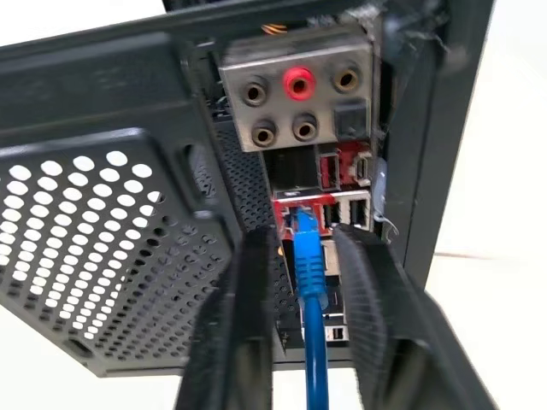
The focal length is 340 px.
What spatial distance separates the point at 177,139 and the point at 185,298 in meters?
0.075

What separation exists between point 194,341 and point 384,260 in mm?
44

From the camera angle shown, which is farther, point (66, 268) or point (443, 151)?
point (66, 268)

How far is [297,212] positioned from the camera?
0.349 ft

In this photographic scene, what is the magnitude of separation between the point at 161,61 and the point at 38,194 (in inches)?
2.38

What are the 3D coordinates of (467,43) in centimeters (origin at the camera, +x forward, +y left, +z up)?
(7.7, -4.6, 3.8)

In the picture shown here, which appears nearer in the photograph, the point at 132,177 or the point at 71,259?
the point at 132,177

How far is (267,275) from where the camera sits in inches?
2.88

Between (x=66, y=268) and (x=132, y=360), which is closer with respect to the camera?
(x=66, y=268)

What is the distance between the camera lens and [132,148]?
0.091m

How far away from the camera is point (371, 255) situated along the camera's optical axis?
0.079m

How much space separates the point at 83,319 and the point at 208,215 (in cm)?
9.2

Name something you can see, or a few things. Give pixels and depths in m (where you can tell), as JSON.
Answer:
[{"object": "port", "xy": [301, 214], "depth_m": 0.107}, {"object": "blue ethernet cable", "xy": [308, 257]}]

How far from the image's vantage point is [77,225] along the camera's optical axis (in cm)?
11.2

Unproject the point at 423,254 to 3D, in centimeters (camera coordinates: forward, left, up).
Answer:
(12.0, -5.5, -1.8)

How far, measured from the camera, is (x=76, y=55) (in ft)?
0.245

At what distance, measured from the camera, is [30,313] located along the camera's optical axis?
0.147 m

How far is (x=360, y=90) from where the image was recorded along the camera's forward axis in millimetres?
81
